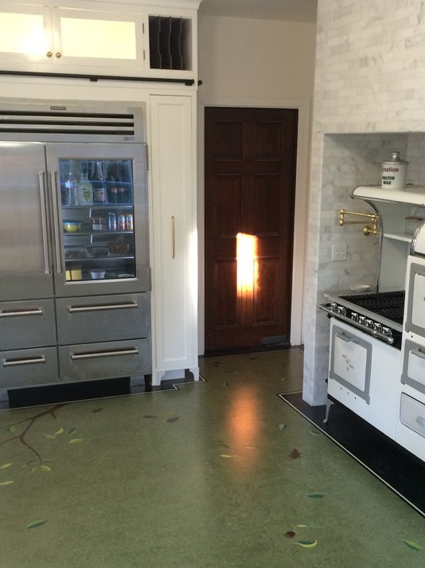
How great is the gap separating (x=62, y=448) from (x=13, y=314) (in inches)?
42.9

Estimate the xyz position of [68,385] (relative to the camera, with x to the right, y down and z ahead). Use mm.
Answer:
(-1097, 774, 4917)

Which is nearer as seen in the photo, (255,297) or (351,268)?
(351,268)

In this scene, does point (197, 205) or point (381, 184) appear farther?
point (197, 205)

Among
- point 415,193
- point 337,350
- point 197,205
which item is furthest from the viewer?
point 197,205

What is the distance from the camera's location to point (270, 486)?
3489 mm

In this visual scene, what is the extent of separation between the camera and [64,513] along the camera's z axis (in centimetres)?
324

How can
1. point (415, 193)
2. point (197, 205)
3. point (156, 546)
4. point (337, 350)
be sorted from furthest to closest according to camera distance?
point (197, 205) → point (337, 350) → point (415, 193) → point (156, 546)

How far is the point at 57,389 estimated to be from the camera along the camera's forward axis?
4844 mm

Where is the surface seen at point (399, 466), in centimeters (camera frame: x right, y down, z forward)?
(110, 107, 370)

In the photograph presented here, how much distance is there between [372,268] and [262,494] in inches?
72.5

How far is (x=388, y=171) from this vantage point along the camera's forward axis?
3.83 metres

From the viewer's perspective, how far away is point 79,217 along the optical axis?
182 inches

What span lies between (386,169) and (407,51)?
28.0 inches

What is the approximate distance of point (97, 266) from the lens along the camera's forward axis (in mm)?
4752

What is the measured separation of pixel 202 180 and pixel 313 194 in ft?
4.63

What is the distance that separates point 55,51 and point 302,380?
293 centimetres

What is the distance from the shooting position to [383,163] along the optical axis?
3979 millimetres

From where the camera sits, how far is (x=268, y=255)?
19.1ft

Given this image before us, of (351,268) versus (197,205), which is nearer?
(351,268)

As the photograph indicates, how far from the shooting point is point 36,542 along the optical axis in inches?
118

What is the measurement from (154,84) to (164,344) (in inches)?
74.7

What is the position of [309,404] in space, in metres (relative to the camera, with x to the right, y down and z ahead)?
(0.70, 0.87, 4.62)
